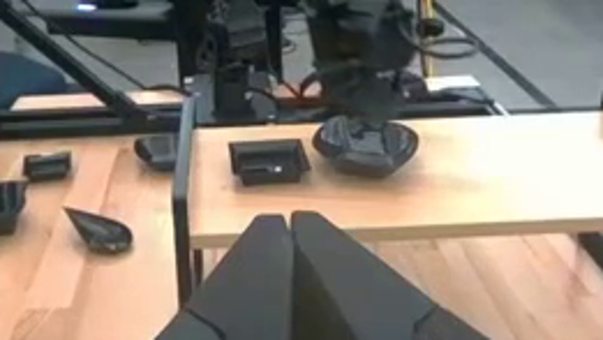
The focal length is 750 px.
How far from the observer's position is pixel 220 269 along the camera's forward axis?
84mm

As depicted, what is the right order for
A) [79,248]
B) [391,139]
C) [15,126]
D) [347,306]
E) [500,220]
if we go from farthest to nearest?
[15,126] → [79,248] → [391,139] → [500,220] → [347,306]

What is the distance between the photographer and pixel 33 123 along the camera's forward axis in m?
1.059

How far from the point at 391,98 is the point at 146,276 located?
0.308m

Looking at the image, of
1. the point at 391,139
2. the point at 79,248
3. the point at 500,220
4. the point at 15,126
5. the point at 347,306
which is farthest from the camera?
the point at 15,126

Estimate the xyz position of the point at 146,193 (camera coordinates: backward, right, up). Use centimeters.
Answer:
(-89.8, -18.8, -2.7)

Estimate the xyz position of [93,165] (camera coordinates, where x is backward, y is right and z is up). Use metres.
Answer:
(-0.962, -0.273, 0.006)

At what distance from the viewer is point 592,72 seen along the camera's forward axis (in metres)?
3.578

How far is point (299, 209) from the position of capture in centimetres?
56.5

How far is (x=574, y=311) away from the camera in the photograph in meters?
0.703

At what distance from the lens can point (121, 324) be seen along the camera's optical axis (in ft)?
2.215

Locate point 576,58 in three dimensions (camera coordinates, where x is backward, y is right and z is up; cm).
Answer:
(-374.8, 131.1, 54.1)

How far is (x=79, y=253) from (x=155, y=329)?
15.7cm

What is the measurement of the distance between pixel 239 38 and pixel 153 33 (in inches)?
18.54

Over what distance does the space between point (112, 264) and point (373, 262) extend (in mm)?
704

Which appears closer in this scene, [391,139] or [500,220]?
[500,220]

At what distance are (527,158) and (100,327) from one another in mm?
398

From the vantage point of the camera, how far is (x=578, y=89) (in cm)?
339.6

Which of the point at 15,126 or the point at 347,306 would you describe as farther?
the point at 15,126

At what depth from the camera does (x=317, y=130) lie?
2.272 feet

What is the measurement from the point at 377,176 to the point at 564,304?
0.235m

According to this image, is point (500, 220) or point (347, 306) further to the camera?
point (500, 220)

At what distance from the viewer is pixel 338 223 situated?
549mm
